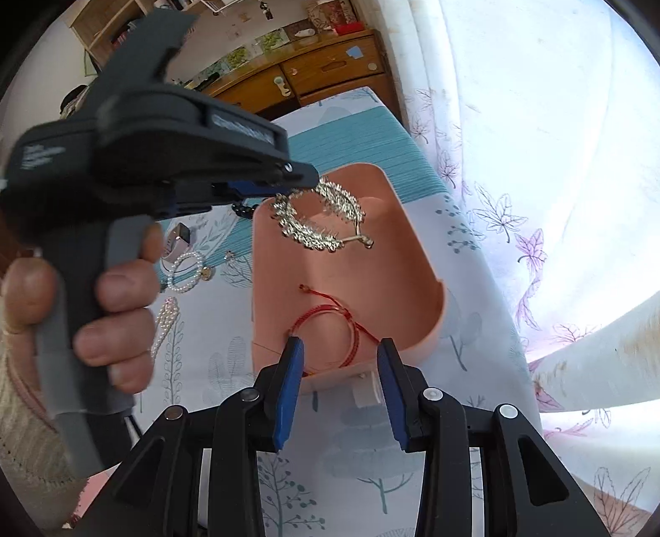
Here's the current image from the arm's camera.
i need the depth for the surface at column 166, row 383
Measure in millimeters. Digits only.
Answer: 244
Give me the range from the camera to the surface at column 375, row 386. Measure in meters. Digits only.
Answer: 0.169
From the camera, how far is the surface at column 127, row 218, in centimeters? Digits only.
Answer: 7.7
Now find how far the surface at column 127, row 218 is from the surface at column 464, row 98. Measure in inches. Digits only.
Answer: 13.7
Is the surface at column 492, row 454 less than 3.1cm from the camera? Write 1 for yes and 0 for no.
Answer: 0
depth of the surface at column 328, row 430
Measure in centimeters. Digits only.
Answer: 16.5
